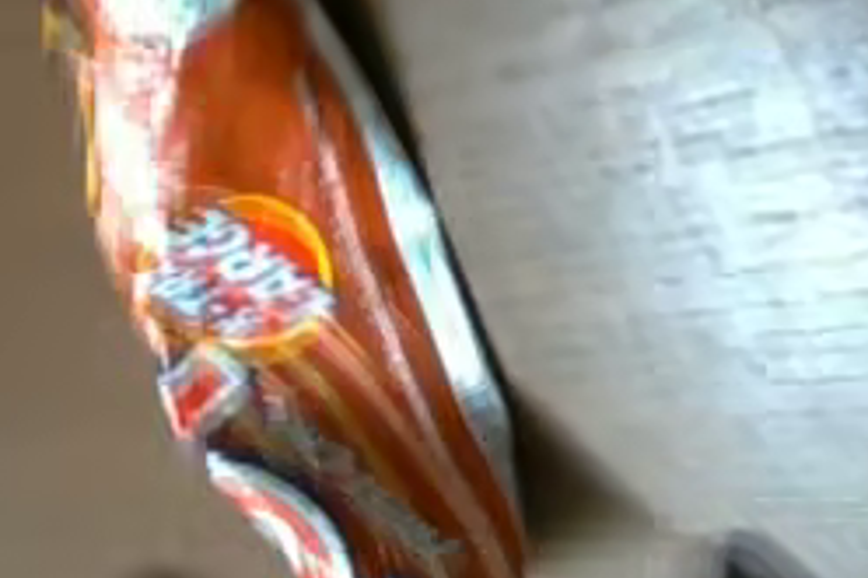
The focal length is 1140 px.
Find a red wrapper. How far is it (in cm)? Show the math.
Location: (264, 211)
Opposite edges: (121, 284), (410, 170)
Size in the image = √((410 − 121)² + (284 − 170)²) = 311 px
True size ≈ 4.2 cm
Distance = focal length × true size / size in the image = 1140 × 4.2 / 311 = 15.4 cm
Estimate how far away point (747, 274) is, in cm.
15.3
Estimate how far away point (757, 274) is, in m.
0.152
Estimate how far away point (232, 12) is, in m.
0.128
